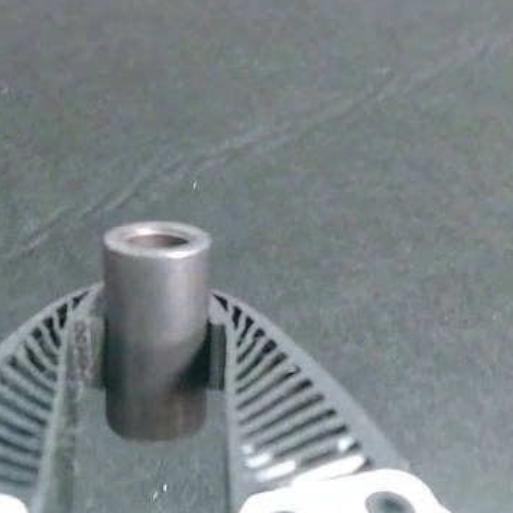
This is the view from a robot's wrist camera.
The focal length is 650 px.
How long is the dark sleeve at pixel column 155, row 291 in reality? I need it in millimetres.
41 mm.

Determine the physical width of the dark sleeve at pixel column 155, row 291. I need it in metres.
My estimate is 0.019 m.

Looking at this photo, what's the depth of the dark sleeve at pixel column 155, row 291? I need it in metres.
Around 0.115 m.

